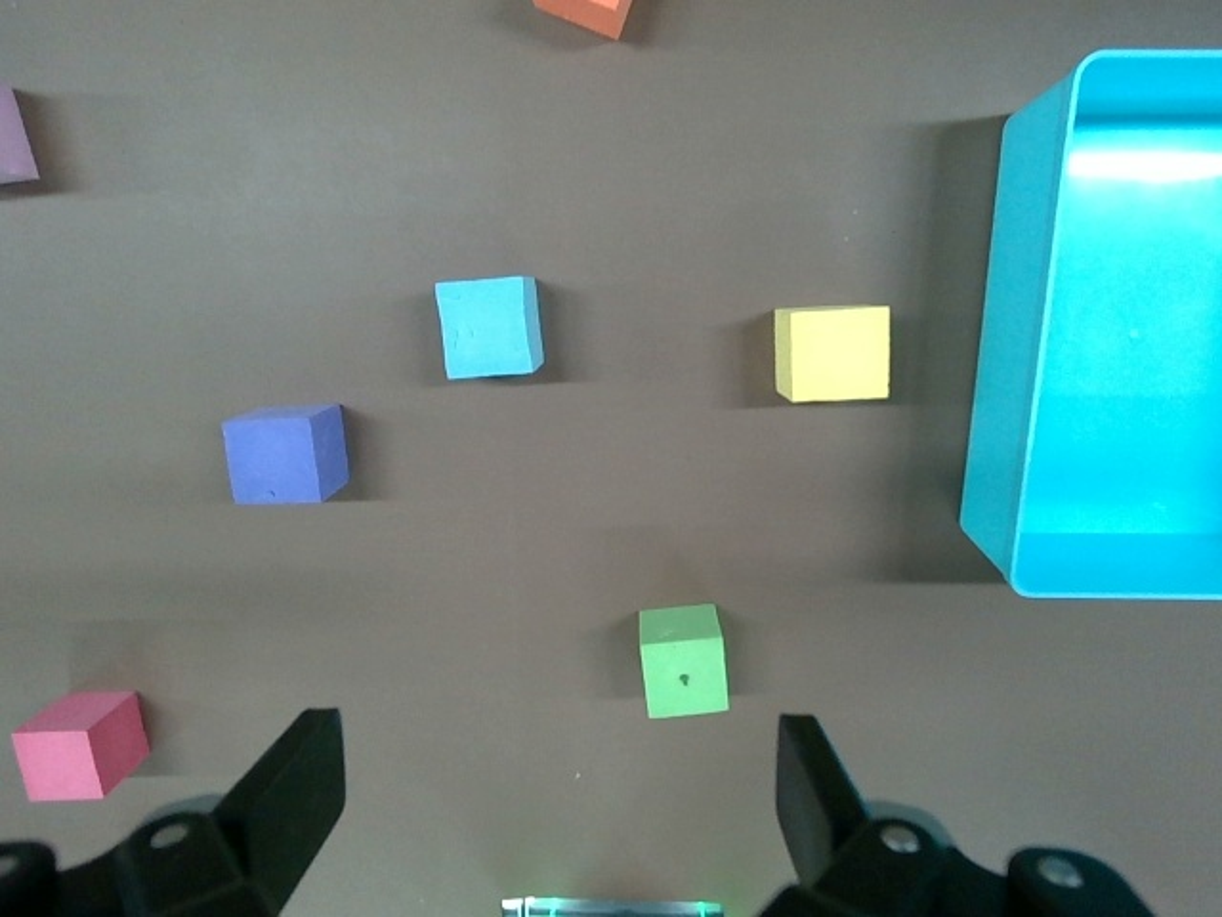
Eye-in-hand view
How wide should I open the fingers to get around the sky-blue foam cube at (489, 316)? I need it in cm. In reality, the sky-blue foam cube at (489, 316) is 6.4 cm wide.
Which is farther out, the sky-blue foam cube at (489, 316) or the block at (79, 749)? Checking the sky-blue foam cube at (489, 316) against the block at (79, 749), the farther from the camera turns out to be the block.
